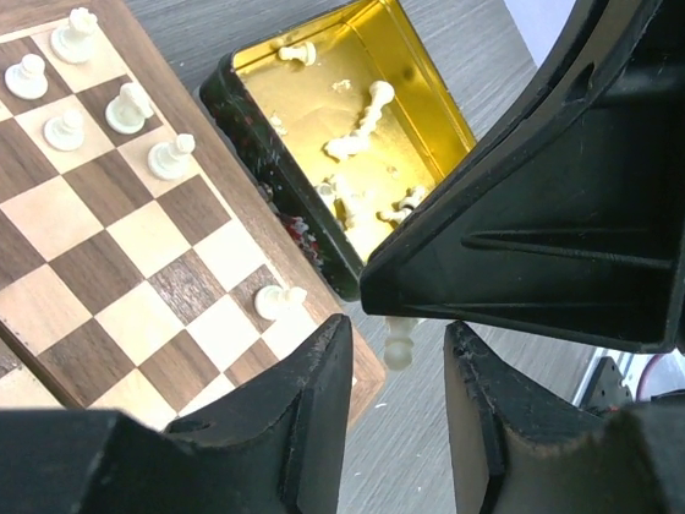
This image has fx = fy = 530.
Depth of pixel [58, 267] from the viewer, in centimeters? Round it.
I'd estimate 25cm.
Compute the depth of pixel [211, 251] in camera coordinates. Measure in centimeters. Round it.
It's about 30cm away.
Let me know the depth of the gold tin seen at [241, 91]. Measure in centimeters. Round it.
Approximately 30cm.
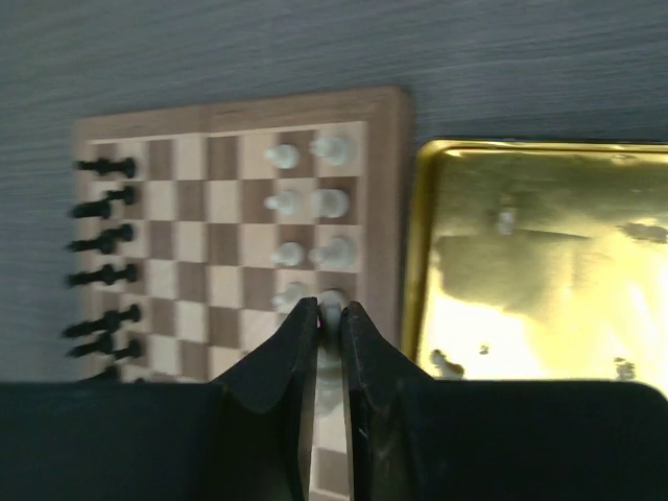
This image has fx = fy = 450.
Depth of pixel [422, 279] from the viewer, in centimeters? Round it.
I'd estimate 29cm.
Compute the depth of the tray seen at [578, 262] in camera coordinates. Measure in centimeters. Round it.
It's about 26cm away.
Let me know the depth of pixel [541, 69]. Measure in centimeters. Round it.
Approximately 26cm.
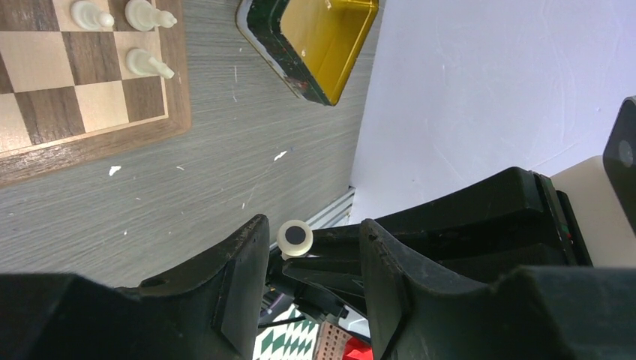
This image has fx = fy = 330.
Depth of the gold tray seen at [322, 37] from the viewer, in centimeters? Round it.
I'd estimate 45cm.
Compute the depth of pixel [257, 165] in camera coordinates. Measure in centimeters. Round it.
It's about 43cm away.
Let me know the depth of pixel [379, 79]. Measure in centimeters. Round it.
Approximately 67cm.
